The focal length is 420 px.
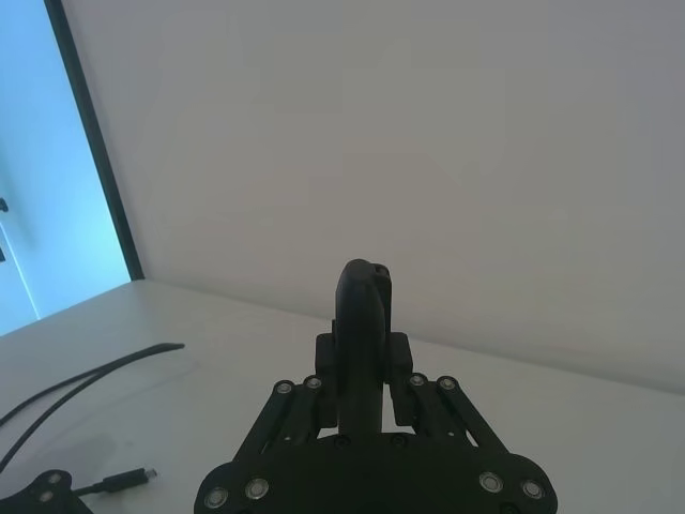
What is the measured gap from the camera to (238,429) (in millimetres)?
348

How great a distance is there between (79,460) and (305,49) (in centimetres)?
42.2

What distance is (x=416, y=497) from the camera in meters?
0.095

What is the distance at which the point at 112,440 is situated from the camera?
0.352m

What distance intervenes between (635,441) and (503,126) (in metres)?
0.261

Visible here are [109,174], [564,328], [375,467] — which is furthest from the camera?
[109,174]

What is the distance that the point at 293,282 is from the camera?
55.3 centimetres

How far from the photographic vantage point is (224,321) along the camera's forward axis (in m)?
0.543

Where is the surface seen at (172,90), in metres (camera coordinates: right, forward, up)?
(-0.223, 0.542, 0.216)

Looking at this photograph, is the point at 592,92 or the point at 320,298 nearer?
the point at 592,92

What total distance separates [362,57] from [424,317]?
0.276 metres

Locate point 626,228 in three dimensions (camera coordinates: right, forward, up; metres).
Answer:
(0.227, 0.336, 0.023)

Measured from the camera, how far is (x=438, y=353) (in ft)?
1.385

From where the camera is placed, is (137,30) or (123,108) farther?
(123,108)

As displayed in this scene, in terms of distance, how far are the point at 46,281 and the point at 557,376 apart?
134.5 centimetres

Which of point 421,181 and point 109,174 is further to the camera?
point 109,174

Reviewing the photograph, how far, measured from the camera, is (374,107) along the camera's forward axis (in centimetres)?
41.0

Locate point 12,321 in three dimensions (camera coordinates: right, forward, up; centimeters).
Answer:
(-101.4, 127.0, -19.8)

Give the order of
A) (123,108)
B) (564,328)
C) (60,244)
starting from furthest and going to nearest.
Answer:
(60,244) → (123,108) → (564,328)

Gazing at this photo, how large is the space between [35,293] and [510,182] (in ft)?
4.748

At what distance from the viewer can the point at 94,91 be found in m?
0.629

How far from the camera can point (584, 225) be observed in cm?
35.1

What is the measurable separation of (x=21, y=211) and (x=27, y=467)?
104.2cm
